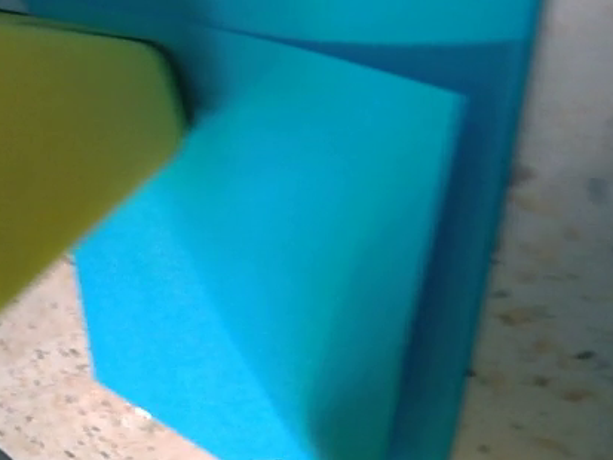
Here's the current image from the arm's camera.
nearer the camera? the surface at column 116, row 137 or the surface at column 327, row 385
surface at column 116, row 137
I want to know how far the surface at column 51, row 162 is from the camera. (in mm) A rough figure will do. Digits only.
64
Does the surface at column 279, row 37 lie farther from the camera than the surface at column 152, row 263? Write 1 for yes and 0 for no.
0
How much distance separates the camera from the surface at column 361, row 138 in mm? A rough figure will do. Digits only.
79
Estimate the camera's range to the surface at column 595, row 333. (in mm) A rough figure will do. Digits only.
69
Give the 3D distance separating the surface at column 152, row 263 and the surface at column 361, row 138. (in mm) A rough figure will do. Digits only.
56
